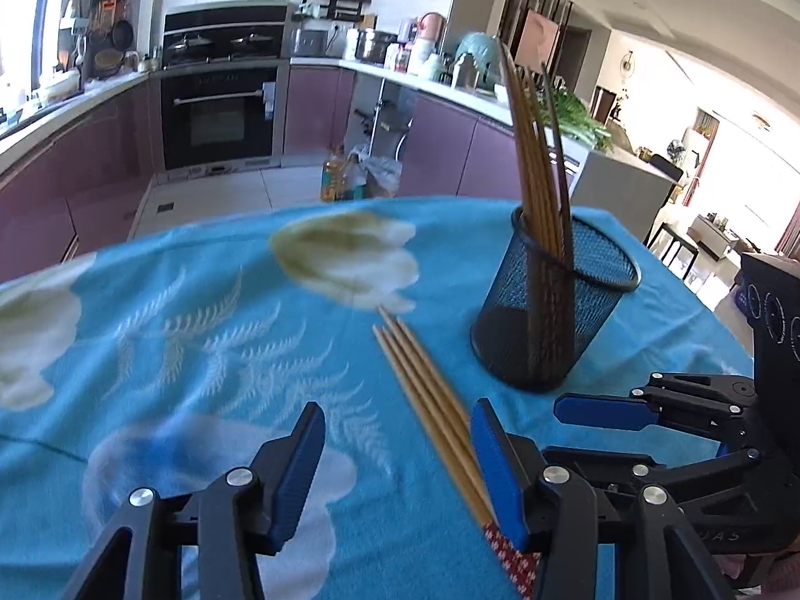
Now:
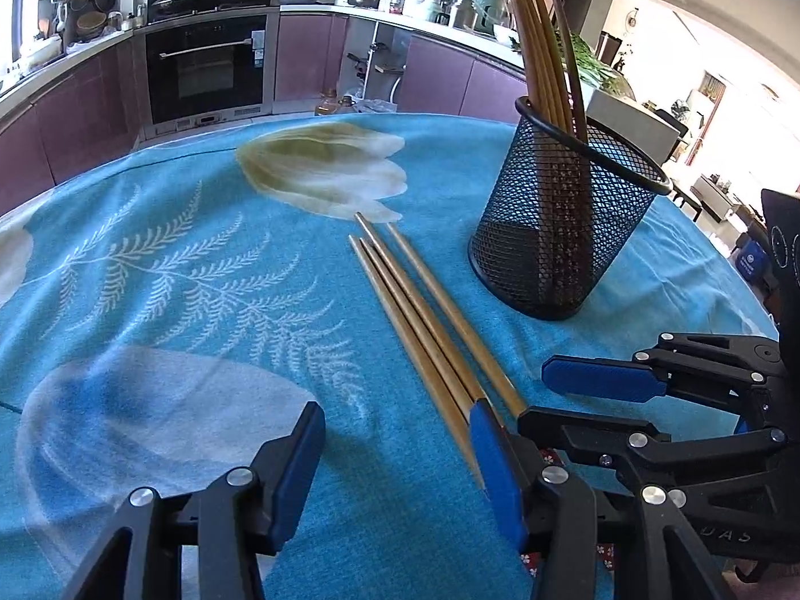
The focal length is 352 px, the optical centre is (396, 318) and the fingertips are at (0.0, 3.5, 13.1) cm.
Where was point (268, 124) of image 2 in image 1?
[294, 209]
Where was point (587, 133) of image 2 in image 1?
[572, 234]
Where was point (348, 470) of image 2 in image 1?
[377, 514]
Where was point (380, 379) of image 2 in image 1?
[402, 446]
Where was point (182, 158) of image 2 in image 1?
[220, 241]
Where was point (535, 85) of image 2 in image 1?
[528, 195]
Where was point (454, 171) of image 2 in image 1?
[458, 257]
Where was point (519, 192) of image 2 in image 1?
[512, 295]
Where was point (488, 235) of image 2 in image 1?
[487, 322]
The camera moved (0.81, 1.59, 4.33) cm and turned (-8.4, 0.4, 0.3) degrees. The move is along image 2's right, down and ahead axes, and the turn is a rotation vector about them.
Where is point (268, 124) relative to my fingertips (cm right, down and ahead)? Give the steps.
In image 1: (294, 209)
Lens distortion: too large to triangulate
Depth ≈ 23.4 cm
Right of the camera ≈ -10.2 cm
Down from the camera ≈ -15.4 cm
Offset = (right, down, depth) - fingertips = (-10.2, -15.4, 23.4) - (0.0, 3.5, 13.1) = (-10.2, -18.9, 10.3) cm
Between the fingers? no
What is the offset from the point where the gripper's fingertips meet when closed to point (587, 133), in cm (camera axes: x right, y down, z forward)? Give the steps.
In image 1: (572, 234)
Lens distortion: too large to triangulate
Depth ≈ 16.2 cm
Right of the camera ≈ 11.2 cm
Down from the camera ≈ -10.8 cm
Offset = (right, down, depth) - fingertips = (11.2, -10.8, 16.2) - (0.0, 3.5, 13.1) = (11.2, -14.3, 3.1) cm
Between the fingers? no
